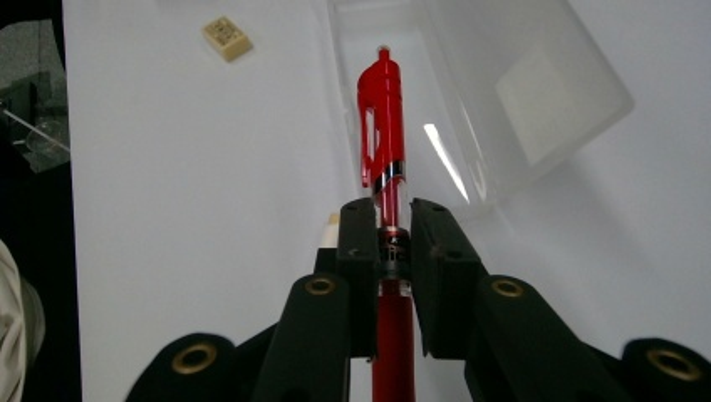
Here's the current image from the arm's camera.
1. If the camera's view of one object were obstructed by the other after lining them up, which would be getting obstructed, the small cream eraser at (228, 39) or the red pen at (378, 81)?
The small cream eraser
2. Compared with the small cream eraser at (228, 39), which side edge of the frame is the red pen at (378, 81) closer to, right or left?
Right
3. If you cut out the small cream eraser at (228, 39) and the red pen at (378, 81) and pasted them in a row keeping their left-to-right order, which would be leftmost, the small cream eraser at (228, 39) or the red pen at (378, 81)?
The small cream eraser
